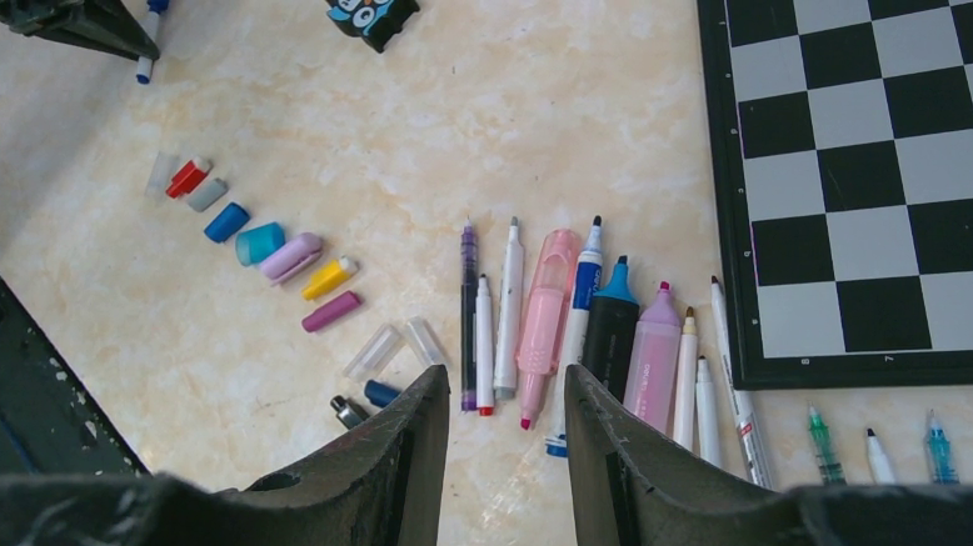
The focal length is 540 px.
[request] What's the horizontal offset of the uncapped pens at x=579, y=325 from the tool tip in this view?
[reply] Roughly 0.036 metres right for the uncapped pens at x=579, y=325.
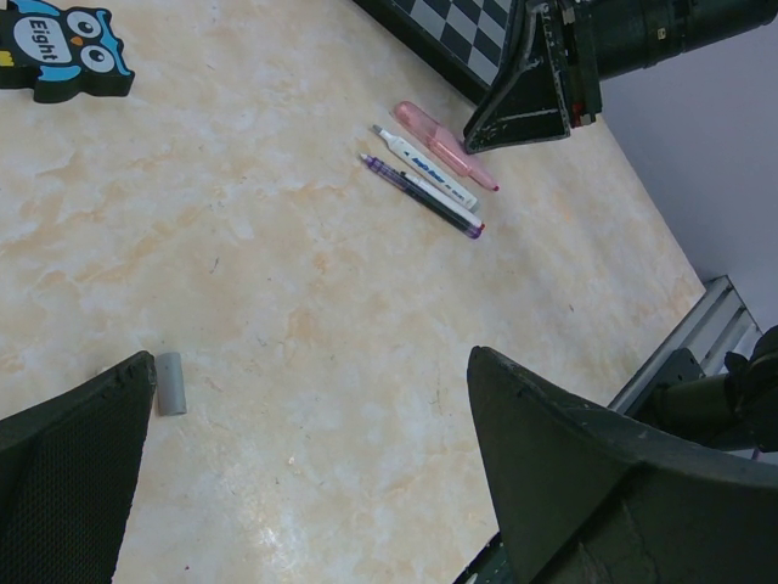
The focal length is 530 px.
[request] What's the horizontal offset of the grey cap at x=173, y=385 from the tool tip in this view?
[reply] Roughly 0.069 metres left for the grey cap at x=173, y=385.
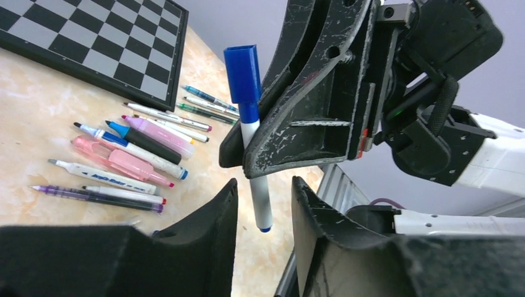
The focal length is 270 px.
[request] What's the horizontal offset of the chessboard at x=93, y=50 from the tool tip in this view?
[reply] Roughly 0.233 metres left for the chessboard at x=93, y=50.
